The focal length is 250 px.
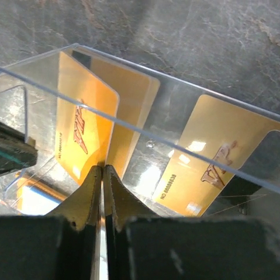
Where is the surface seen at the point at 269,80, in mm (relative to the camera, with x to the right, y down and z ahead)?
(61, -29, 130)

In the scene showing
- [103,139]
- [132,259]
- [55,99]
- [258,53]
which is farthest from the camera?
[55,99]

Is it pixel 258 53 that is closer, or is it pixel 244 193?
pixel 258 53

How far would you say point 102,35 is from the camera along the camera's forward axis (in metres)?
0.14

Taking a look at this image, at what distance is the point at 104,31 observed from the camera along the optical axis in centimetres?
14.1

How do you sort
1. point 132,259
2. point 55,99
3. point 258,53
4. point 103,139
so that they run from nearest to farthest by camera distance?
1. point 132,259
2. point 258,53
3. point 103,139
4. point 55,99

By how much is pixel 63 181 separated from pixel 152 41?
14.3 centimetres

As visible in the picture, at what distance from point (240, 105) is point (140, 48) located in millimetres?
61

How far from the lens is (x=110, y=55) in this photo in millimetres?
148

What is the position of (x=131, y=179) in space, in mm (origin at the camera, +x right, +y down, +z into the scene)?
(-7, 30, 191)

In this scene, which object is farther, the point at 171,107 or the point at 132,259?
the point at 171,107

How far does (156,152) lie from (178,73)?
54 mm

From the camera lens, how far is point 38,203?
0.23 metres

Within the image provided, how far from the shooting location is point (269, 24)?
119 millimetres

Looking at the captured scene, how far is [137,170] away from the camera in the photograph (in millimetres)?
184

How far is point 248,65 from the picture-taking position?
12.9 centimetres

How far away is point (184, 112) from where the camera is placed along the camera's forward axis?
0.15m

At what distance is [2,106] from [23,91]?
3.3 cm

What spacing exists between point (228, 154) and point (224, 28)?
6.9cm

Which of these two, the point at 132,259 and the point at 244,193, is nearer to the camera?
the point at 132,259

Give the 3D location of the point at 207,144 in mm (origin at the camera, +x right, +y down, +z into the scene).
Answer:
(39, 3, 156)

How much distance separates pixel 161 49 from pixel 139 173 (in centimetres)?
8.8

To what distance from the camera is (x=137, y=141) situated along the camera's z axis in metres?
0.17
